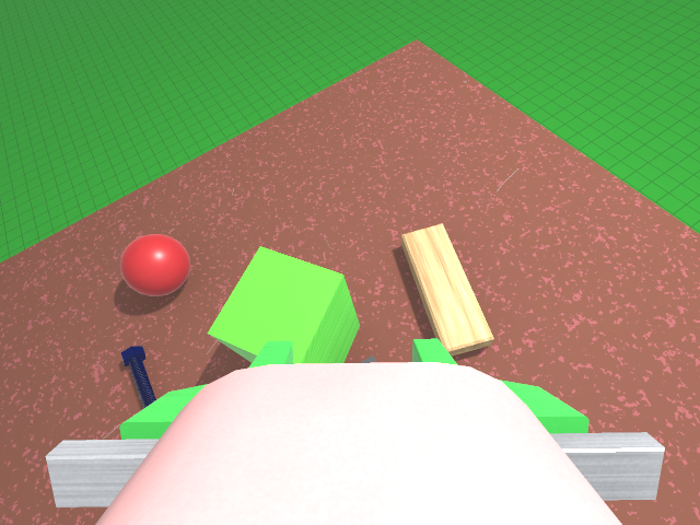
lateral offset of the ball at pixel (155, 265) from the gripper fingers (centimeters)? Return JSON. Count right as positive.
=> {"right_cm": -12}
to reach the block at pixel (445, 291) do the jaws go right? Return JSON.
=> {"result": true}
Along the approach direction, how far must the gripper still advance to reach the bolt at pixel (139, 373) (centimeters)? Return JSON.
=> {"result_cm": 9}
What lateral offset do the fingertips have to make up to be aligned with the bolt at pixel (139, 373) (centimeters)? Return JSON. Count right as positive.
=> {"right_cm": -13}
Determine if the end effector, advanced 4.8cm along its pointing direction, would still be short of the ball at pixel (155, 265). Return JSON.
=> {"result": true}
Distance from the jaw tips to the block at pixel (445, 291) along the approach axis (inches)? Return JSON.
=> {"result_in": 4}
